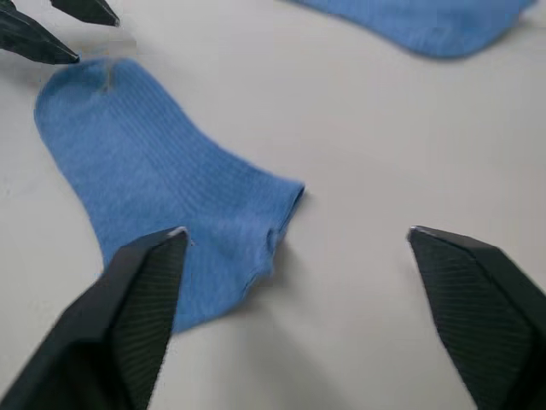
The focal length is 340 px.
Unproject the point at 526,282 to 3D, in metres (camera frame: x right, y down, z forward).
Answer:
(0.050, 0.015, 0.065)

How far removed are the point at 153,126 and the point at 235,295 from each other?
0.123 m

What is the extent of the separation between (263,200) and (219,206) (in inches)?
0.85

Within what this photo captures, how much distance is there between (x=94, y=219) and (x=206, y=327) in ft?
0.287

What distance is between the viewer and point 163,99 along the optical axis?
21.6 cm

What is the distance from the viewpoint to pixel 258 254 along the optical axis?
0.471 feet

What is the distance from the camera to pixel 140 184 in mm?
181

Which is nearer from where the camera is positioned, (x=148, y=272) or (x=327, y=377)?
(x=148, y=272)

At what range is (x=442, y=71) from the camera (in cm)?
20.0

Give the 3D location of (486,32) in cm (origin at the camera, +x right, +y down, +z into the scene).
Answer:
(13.9, -11.2, 21.1)

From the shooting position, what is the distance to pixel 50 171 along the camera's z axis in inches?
7.87

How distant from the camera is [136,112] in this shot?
21.2cm

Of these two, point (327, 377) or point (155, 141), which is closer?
point (327, 377)

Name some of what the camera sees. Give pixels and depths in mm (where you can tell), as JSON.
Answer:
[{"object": "blue sock", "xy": [163, 213], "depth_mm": 168}, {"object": "table", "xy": [358, 128]}]

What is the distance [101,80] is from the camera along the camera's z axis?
0.752ft

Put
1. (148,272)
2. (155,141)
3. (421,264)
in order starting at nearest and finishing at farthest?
(148,272)
(421,264)
(155,141)

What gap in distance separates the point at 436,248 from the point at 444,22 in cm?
19.9

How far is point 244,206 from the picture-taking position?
0.164 meters
